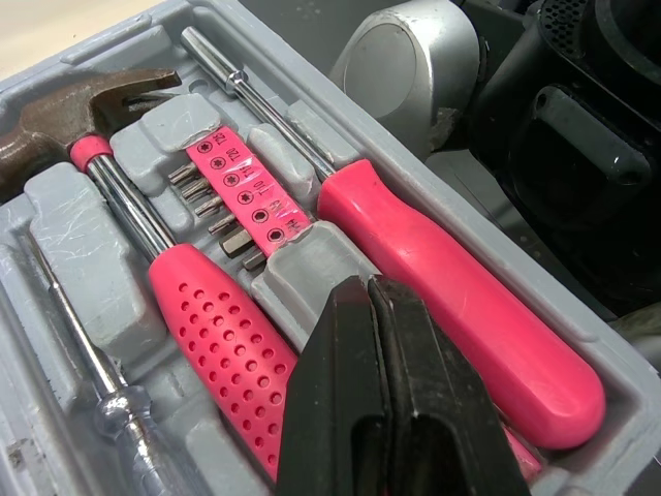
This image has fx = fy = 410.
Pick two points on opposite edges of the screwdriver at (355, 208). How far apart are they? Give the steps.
True size ≈ 17.5 cm
Edge pixels: (182, 42), (591, 434)
Size in the image = √((591 - 182)² + (434 - 42)²) = 567 px
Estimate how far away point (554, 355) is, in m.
0.093
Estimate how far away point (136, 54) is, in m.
0.149
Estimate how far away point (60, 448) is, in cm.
9.3
